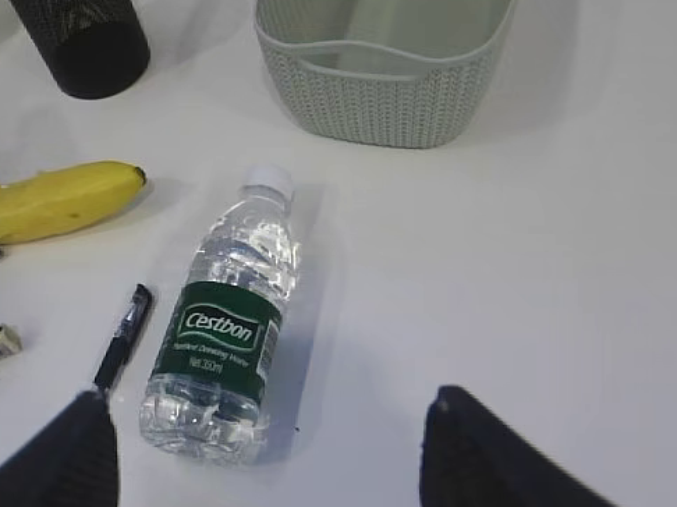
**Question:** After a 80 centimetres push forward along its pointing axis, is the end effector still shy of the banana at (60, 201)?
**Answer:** no

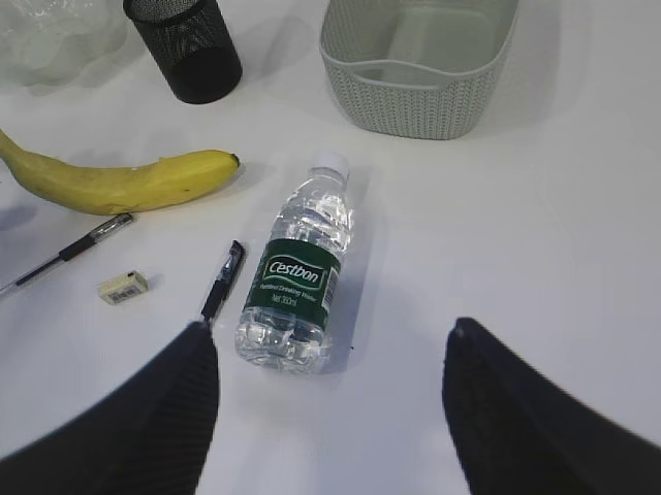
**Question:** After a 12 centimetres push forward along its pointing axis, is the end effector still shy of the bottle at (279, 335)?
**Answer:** yes

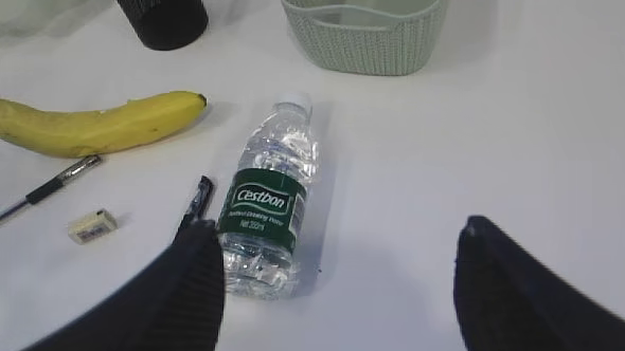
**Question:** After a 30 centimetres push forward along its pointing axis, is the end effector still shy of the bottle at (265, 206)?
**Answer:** no

